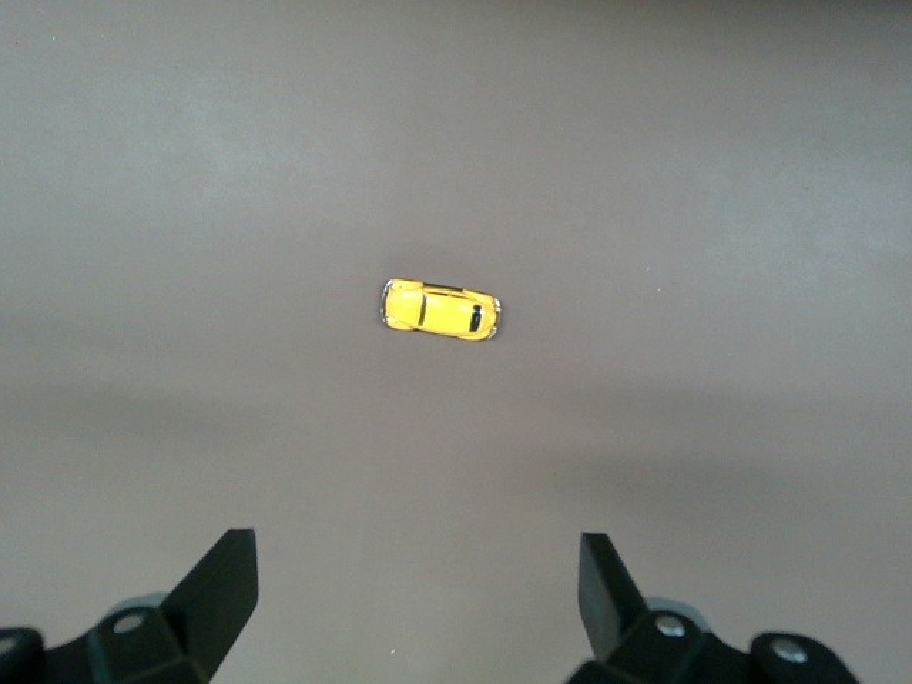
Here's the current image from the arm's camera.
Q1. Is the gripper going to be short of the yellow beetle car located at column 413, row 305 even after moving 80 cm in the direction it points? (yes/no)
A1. no

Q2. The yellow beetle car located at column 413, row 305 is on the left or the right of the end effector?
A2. left

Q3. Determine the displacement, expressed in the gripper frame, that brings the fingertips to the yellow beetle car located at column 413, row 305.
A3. left: 2.8 cm, up: 5.5 cm, forward: 35.4 cm

